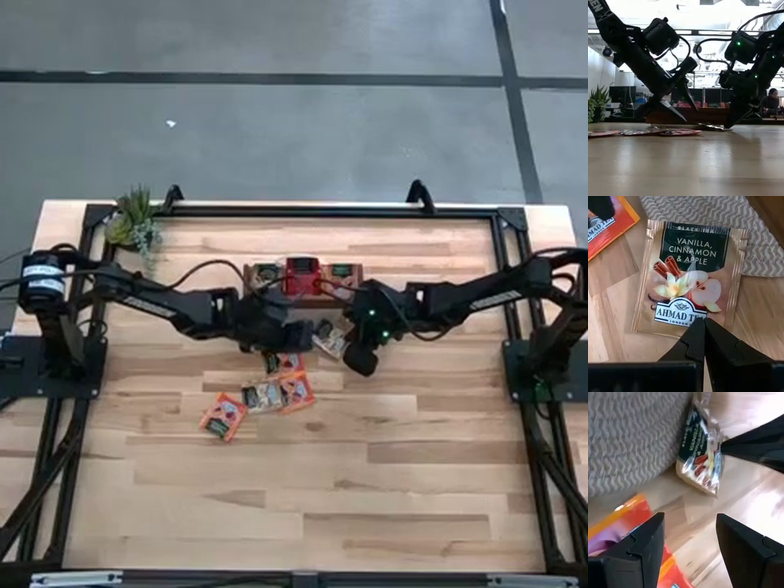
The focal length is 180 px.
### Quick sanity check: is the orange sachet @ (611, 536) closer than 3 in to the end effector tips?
Yes

